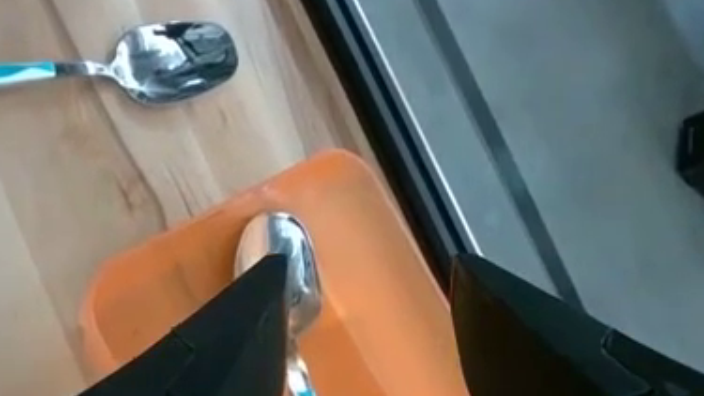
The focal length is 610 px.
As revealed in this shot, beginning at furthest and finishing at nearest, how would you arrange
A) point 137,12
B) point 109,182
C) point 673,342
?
point 673,342
point 137,12
point 109,182

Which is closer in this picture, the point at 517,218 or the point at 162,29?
the point at 162,29

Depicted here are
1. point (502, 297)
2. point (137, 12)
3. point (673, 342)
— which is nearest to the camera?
point (502, 297)

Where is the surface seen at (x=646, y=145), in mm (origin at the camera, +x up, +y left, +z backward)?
(178, -985, -2074)

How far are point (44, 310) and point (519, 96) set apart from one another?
5.633 feet

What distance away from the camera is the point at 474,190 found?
1.589 m

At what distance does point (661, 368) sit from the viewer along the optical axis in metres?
0.070

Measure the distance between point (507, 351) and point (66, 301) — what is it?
0.205 metres

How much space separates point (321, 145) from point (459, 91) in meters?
1.400

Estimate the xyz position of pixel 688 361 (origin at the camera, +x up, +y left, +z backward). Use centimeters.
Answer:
(-48.1, -99.1, -184.8)

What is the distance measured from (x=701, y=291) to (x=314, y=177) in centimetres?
209.2

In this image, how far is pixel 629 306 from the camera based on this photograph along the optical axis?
5.859 ft

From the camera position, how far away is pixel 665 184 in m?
2.064

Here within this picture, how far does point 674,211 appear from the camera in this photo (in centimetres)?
205.0

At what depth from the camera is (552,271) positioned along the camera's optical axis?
1.658 meters

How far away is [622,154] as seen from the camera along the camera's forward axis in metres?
1.989

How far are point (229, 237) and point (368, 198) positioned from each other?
71 mm

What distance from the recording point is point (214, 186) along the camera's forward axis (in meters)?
0.289

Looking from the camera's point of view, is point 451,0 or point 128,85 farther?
point 451,0

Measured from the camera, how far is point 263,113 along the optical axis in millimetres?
316

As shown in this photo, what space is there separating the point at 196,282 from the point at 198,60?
101mm

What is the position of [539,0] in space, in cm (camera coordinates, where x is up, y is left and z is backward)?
(64.9, -61.5, -201.0)

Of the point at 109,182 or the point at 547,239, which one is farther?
the point at 547,239
